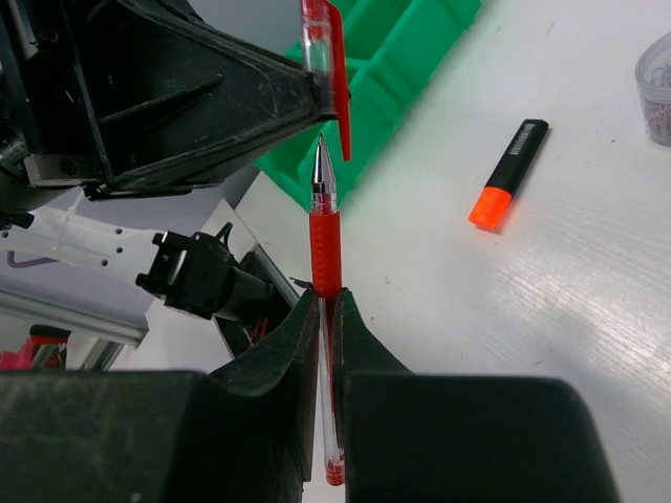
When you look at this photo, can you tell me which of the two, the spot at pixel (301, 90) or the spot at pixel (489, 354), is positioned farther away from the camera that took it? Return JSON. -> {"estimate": "spot at pixel (489, 354)"}
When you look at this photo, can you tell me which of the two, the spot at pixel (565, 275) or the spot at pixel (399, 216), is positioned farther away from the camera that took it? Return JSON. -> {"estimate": "spot at pixel (399, 216)"}
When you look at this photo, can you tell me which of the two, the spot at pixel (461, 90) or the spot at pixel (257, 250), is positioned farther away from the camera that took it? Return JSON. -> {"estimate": "spot at pixel (257, 250)"}
